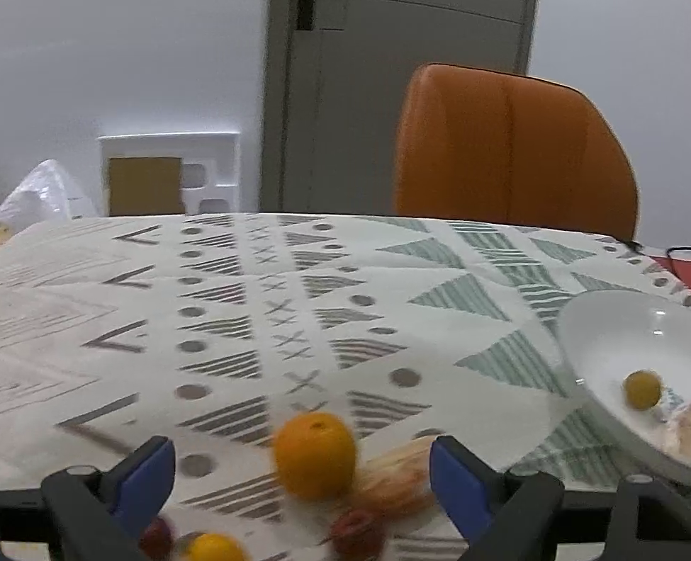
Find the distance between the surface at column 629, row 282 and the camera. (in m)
0.484 metres
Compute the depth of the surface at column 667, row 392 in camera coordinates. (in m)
0.325 metres
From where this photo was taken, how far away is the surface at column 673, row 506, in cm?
7.6 centimetres
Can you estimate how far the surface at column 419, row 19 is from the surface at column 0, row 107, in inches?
55.2 inches
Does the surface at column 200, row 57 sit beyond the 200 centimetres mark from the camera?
No
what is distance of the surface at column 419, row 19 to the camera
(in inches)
61.0 inches
